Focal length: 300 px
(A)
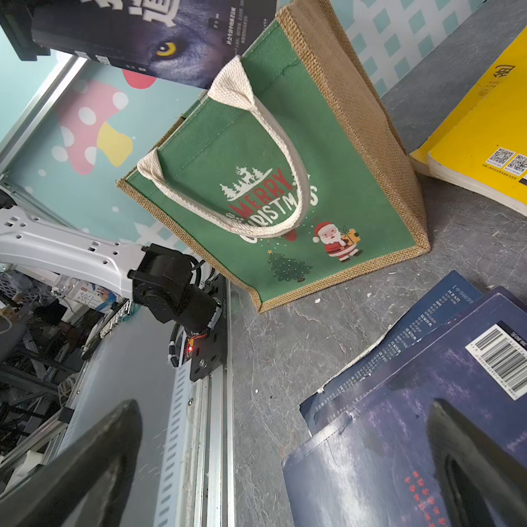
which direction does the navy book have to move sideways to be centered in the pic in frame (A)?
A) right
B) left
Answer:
B
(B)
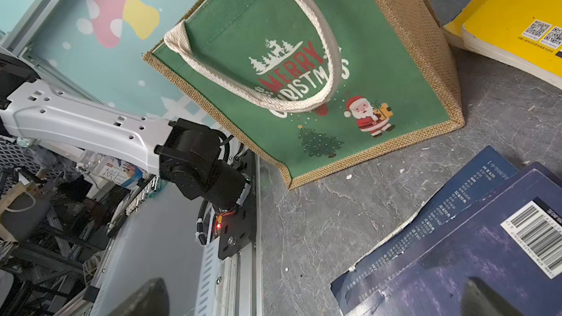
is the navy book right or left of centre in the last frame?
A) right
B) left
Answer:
A
